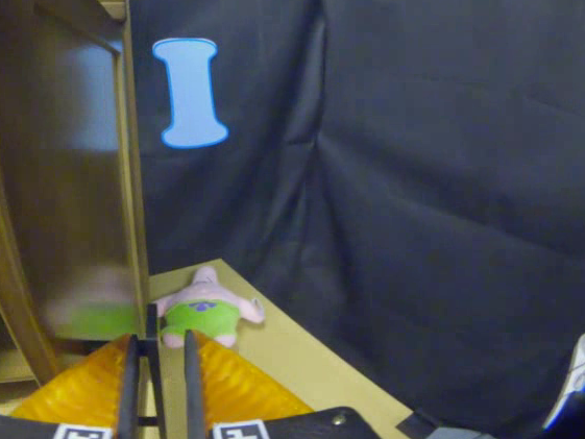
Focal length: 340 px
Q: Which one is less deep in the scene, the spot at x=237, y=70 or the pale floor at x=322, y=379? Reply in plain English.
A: Closer: the pale floor at x=322, y=379
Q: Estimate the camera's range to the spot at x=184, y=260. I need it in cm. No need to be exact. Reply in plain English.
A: It's roughly 90 centimeters from the lens.
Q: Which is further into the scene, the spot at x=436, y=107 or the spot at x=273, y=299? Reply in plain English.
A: That would be the spot at x=273, y=299.
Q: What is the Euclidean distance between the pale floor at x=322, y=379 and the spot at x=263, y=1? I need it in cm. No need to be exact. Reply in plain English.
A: Straight line: 103 centimeters.
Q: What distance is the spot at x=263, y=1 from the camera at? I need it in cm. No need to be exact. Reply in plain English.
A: I'd estimate 76 centimeters.
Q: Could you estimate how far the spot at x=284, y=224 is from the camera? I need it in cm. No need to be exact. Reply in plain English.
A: I'd estimate 114 centimeters.
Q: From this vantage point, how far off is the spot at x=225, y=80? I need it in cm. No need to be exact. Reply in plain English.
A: The depth is 78 centimeters.
